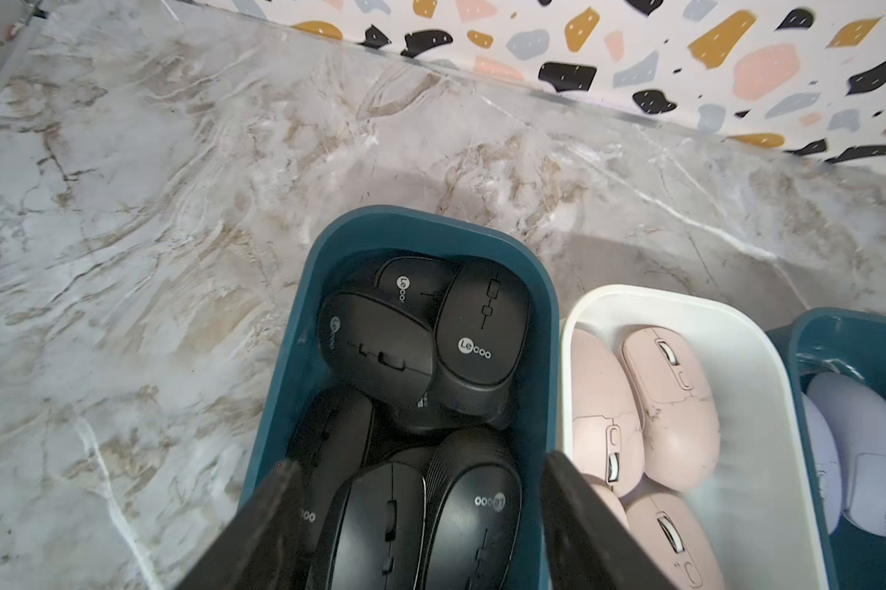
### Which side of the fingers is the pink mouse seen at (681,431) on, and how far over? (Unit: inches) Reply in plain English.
To be in line with the pink mouse seen at (681,431), the fingertips should slide 7.3in to the right.

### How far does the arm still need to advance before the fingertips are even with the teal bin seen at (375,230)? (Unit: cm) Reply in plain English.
Counting only the direction the gripper points, the teal bin seen at (375,230) is ahead of the jaw tips by 18.7cm.

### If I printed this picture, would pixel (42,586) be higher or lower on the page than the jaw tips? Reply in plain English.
Pixel (42,586) is lower in the picture.

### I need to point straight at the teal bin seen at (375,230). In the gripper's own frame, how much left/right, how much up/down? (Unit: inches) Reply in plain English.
Aligning the claw with the teal bin seen at (375,230) in gripper coordinates takes 1.0in to the left and 0.8in down.

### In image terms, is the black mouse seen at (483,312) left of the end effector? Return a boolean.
false

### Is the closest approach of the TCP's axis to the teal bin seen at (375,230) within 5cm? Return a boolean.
true

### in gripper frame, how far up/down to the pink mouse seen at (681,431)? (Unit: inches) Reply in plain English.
For the arm to point straight at the pink mouse seen at (681,431), its up/down shift in the end effector's frame is 5.3in down.

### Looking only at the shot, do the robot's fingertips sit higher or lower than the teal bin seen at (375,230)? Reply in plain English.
The robot's fingertips are lower in the shot.

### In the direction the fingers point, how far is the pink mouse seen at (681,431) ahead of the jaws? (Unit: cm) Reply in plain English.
Measured along the approach axis, the fingertips are short of the pink mouse seen at (681,431) by 12.7cm.

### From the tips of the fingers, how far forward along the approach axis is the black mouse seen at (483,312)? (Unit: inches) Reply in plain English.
Looking down the gripper's axis, the fingertips are behind the black mouse seen at (483,312) by 5.9in.

